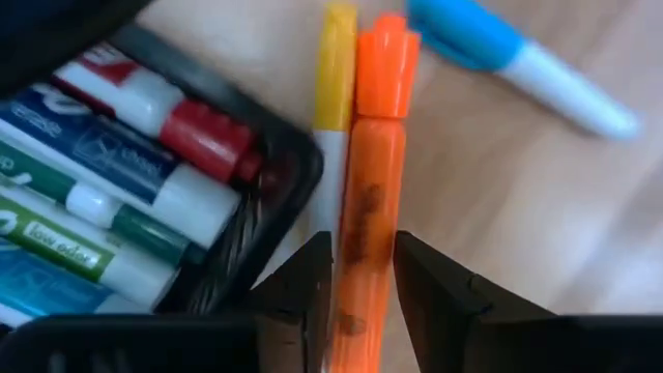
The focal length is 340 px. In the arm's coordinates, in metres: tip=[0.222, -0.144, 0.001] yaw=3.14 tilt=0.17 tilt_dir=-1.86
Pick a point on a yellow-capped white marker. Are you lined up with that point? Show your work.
Yellow-capped white marker: pixel (334, 114)
Going straight down, the gripper lands at: (364, 248)
Gap right in the image ≈ -0.010 m
Gap up in the image ≈ 0.042 m
Image right, in the arm's axes = (cos(yaw), sin(yaw)) = (cos(3.14), sin(3.14)) = (-1.000, 0.002)
Image up, in the arm's axes = (-sin(yaw), cos(yaw)) = (-0.002, -1.000)
Move = gap right × image right + gap up × image up = -0.010 × (-1.000, 0.002) + 0.042 × (-0.002, -1.000) = (0.010, -0.042) m
Target = tip + move = (0.222, -0.144) + (0.010, -0.042) = (0.232, -0.186) m
Distance to move = √(0.010² + (-0.042)²) = 0.043 m
Lined up (within 0.02 m)? 0.043 ≥ 0.02, so no
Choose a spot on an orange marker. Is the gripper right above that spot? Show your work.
Orange marker: pixel (370, 197)
Going straight down, the gripper lands at: (364, 248)
Gap right in the image ≈ 0.000 m
Gap up in the image ≈ 0.018 m
Image right, in the arm's axes = (cos(yaw), sin(yaw)) = (cos(3.14), sin(3.14)) = (-1.000, 0.002)
Image up, in the arm's axes = (-sin(yaw), cos(yaw)) = (-0.002, -1.000)
Move = gap right × image right + gap up × image up = 0.000 × (-1.000, 0.002) + 0.018 × (-0.002, -1.000) = (0.000, -0.018) m
Target = tip + move = (0.222, -0.144) + (0.000, -0.018) = (0.222, -0.162) m
Distance to move = √(0.000² + (-0.018)²) = 0.018 m
Lined up (within 0.02 m)? 0.018 < 0.02, so yes
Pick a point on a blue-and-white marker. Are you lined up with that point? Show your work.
Blue-and-white marker: pixel (528, 57)
Going straight down, the gripper lands at: (364, 248)
Gap right in the image ≈ 0.050 m
Gap up in the image ≈ 0.059 m
Image right, in the arm's axes = (cos(yaw), sin(yaw)) = (cos(3.14), sin(3.14)) = (-1.000, 0.002)
Image up, in the arm's axes = (-sin(yaw), cos(yaw)) = (-0.002, -1.000)
Move = gap right × image right + gap up × image up = 0.050 × (-1.000, 0.002) + 0.059 × (-0.002, -1.000) = (-0.050, -0.059) m
Target = tip + move = (0.222, -0.144) + (-0.050, -0.059) = (0.172, -0.203) m
Distance to move = √((-0.050)² + (-0.059)²) = 0.077 m
Lined up (within 0.02 m)? 0.077 ≥ 0.02, so no
